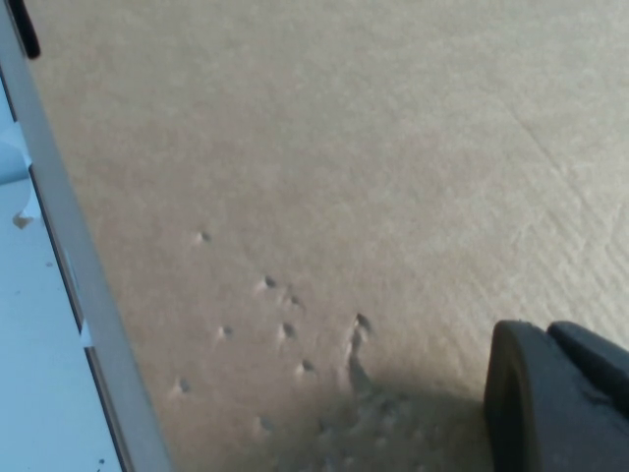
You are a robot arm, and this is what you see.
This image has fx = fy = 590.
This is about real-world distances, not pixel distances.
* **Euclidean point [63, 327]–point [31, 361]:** 2.7 cm.
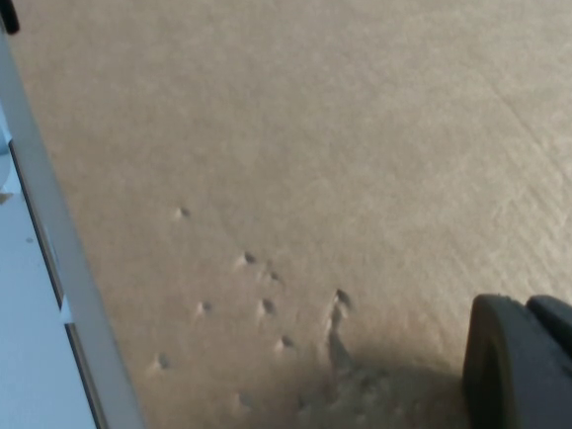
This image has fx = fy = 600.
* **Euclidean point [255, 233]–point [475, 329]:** 4.6 cm.
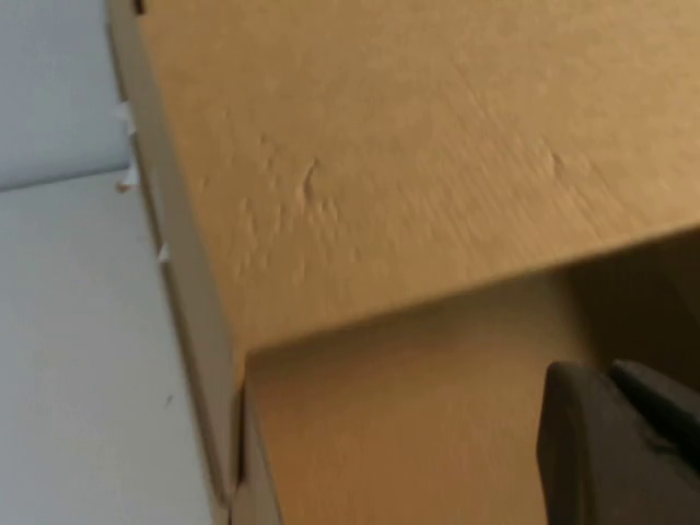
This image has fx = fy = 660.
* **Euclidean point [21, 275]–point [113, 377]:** 11.4 cm.
